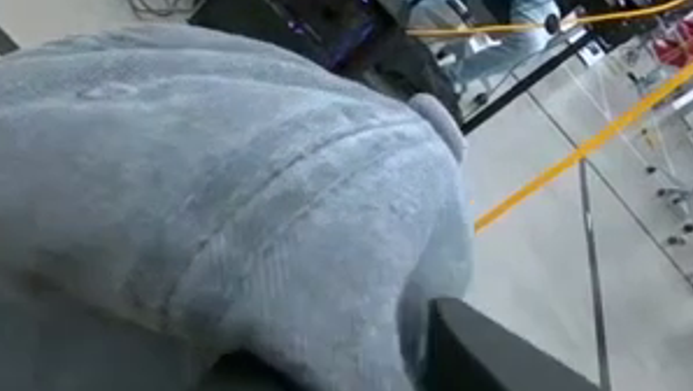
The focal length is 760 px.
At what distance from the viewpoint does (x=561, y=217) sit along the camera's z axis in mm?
3971

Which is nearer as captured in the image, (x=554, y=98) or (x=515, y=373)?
(x=515, y=373)

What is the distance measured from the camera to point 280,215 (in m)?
0.087

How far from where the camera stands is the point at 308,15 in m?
2.258

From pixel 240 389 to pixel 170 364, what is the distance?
0.024 metres

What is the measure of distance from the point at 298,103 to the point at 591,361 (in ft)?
10.922

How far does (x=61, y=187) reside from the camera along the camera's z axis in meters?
0.090

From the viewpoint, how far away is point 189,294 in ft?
0.272

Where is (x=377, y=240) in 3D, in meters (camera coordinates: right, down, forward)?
(0.004, 0.005, 0.089)

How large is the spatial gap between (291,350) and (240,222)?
0.61 inches

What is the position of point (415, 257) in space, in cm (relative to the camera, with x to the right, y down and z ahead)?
(0.8, 0.8, 9.4)

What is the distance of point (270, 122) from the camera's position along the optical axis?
9.7cm

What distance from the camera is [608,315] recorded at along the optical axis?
12.015 feet

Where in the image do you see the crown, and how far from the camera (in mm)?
(124, 219), 86 mm

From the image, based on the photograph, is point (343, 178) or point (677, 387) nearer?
point (343, 178)

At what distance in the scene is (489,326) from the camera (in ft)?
0.309

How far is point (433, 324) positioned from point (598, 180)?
497.3 centimetres

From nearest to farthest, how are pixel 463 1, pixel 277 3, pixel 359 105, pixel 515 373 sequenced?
pixel 515 373 → pixel 359 105 → pixel 277 3 → pixel 463 1
